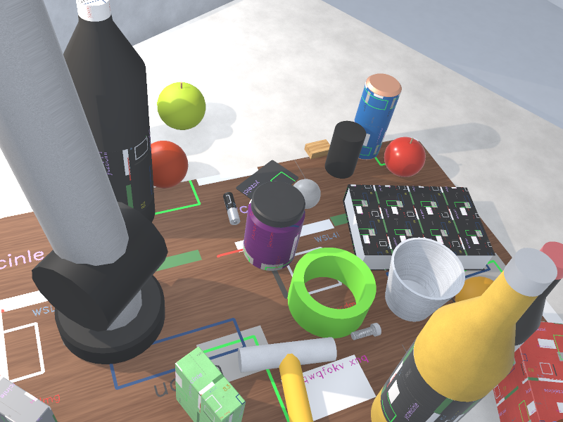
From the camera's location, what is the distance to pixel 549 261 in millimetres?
381

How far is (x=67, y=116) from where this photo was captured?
1.352ft

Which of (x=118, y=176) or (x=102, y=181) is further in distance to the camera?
(x=118, y=176)

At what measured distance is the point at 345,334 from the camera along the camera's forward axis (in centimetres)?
65.7

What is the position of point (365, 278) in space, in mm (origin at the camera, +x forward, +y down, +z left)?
(662, 82, -103)

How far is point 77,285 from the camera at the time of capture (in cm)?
48.9

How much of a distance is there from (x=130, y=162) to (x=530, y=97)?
7.425 feet

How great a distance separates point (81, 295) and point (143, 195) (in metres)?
0.201

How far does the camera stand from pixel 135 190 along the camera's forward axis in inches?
25.81

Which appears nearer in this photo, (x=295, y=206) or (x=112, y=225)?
(x=112, y=225)

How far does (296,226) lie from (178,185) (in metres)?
0.221

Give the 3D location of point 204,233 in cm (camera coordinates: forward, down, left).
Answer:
(73.4, 3.0, 10.4)

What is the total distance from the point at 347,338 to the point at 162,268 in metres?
0.247

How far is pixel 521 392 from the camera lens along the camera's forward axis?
1.904 ft

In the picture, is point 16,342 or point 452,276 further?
point 452,276

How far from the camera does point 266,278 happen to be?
700mm

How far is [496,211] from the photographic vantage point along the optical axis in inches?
32.96
